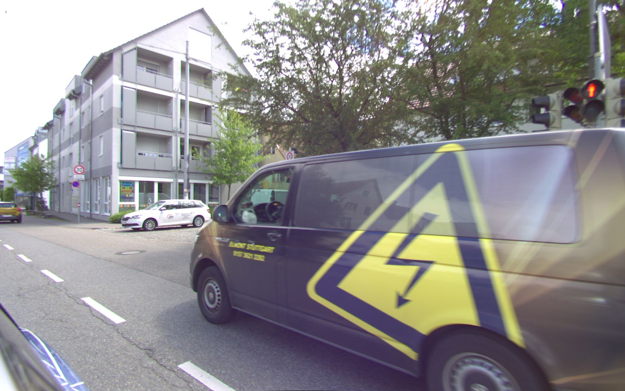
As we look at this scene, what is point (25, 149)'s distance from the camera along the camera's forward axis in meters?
57.1

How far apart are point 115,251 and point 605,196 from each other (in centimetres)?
1078

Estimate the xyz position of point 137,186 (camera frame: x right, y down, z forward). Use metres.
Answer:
(-11.90, -0.53, 22.66)

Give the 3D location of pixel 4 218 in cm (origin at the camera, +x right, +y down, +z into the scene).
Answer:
(-2045, 159, 2193)

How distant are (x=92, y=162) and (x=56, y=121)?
2223 centimetres

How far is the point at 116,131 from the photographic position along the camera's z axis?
70.9ft

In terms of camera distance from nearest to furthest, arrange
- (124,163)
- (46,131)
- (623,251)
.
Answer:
(623,251) → (124,163) → (46,131)

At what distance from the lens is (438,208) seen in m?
2.16

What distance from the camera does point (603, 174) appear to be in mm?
1673

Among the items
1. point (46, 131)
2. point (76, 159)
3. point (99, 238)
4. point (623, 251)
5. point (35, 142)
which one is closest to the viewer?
point (623, 251)

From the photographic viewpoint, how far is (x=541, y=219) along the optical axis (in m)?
1.80

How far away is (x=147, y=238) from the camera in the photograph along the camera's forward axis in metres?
12.9

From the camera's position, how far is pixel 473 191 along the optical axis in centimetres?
205

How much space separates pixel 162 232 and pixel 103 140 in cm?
1249

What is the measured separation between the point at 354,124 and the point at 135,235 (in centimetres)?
1056

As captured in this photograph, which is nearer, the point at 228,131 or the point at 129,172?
the point at 129,172

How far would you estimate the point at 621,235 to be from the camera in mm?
1577

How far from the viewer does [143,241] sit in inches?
472

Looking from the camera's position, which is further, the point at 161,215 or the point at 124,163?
the point at 124,163

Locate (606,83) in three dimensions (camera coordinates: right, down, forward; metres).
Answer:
(4.17, -1.51, 4.54)

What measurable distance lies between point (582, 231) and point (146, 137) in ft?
86.1

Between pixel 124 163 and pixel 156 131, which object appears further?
pixel 156 131

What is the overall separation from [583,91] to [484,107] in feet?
4.65
